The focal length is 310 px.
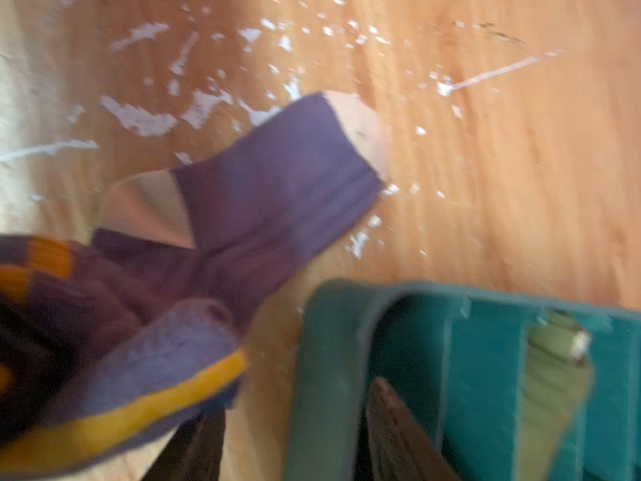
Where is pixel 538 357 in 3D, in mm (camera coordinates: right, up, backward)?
(129, -65, -201)

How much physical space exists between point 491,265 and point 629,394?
0.375 feet

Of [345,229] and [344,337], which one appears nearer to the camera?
[344,337]

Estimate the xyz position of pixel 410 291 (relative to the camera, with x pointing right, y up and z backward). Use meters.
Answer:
(0.038, -0.020, -0.139)

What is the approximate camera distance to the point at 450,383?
9.23 inches

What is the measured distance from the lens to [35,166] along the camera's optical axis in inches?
5.76

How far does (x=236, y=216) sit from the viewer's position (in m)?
0.187

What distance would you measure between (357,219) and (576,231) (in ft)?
0.837

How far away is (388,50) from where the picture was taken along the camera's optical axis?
235mm

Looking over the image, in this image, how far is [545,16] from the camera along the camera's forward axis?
1.028 ft

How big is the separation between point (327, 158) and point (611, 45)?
0.382 m

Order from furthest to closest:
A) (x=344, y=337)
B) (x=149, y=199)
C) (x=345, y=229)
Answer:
(x=345, y=229) > (x=149, y=199) > (x=344, y=337)

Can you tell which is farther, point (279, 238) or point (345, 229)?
point (345, 229)

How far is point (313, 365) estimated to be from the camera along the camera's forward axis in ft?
0.597

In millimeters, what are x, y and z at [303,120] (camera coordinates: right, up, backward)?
(-12, 75, -205)

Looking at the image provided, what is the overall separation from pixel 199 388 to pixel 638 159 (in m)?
0.516

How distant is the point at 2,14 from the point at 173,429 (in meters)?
0.203

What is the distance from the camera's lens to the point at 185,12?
6.84 inches

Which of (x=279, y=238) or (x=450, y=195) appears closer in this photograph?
(x=279, y=238)

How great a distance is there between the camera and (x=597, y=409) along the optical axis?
25.7 cm

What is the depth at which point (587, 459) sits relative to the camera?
0.260m

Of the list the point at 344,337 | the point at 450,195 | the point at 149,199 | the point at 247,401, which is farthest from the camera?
the point at 450,195

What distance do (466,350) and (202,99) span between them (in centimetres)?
23.1
